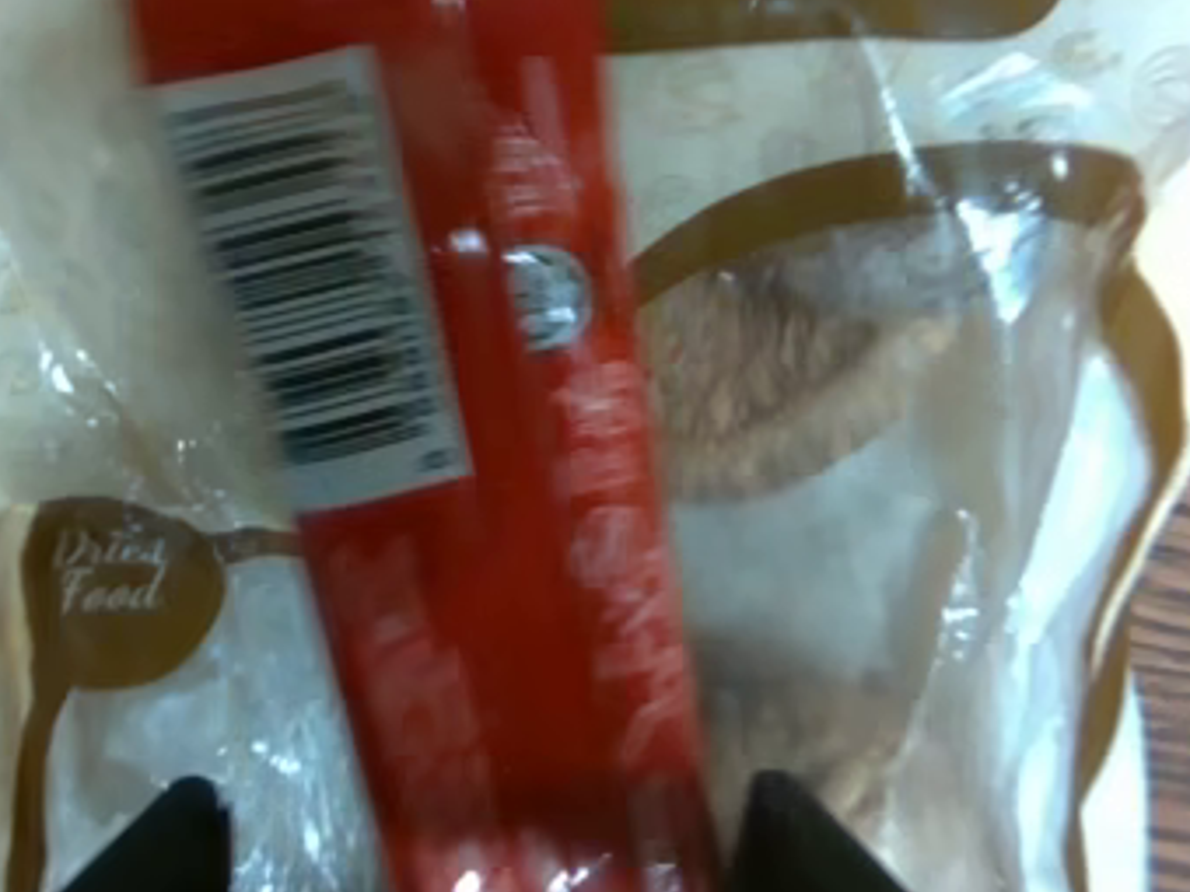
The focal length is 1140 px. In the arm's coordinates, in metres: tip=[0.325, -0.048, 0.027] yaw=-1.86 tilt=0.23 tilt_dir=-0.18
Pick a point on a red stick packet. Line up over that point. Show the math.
Red stick packet: pixel (369, 43)
Spot straight below the gripper: (453, 803)
Offset right in the image ≈ -0.007 m
Offset up in the image ≈ 0.064 m
Image right, in the arm's axes = (cos(yaw), sin(yaw)) = (cos(-1.86), sin(-1.86)) = (-0.285, -0.958)
Image up, in the arm's axes = (-sin(yaw), cos(yaw)) = (0.958, -0.285)
Move = offset right · image right + offset up · image up = -0.007 · (-0.285, -0.958) + 0.064 · (0.958, -0.285) = (0.063, -0.012) m
Target = tip + move = (0.325, -0.048) + (0.063, -0.012) = (0.388, -0.060) m
Distance to move = √(0.063² + (-0.012)²) = 0.064 m
Lined up before moving (within 0.02 m)? 0.064 ≥ 0.02, so no
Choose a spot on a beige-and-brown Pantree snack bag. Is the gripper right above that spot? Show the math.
Beige-and-brown Pantree snack bag: pixel (915, 113)
Spot straight below the gripper: (453, 803)
Offset right in the image ≈ 0.041 m
Offset up in the image ≈ 0.060 m
Image right, in the arm's axes = (cos(yaw), sin(yaw)) = (cos(-1.86), sin(-1.86)) = (-0.285, -0.958)
Image up, in the arm's axes = (-sin(yaw), cos(yaw)) = (0.958, -0.285)
Move = offset right · image right + offset up · image up = 0.041 · (-0.285, -0.958) + 0.060 · (0.958, -0.285) = (0.046, -0.056) m
Target = tip + move = (0.325, -0.048) + (0.046, -0.056) = (0.371, -0.104) m
Distance to move = √(0.046² + (-0.056)²) = 0.072 m
Lined up (within 0.02 m)? 0.072 ≥ 0.02, so no
